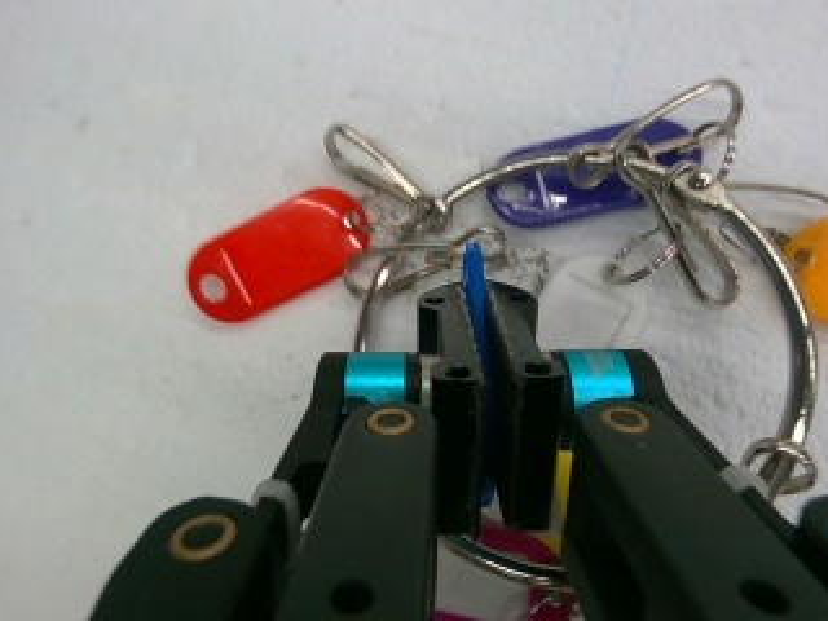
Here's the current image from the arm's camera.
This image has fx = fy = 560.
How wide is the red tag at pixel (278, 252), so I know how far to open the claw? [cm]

~2.1 centimetres

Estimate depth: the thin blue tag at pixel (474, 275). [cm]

~10.6 centimetres

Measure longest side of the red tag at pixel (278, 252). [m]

~0.047 metres

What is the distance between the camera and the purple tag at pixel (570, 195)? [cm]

~12.8 centimetres

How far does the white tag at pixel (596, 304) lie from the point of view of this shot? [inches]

~5.0 inches

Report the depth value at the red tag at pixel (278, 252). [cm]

~13.6 centimetres

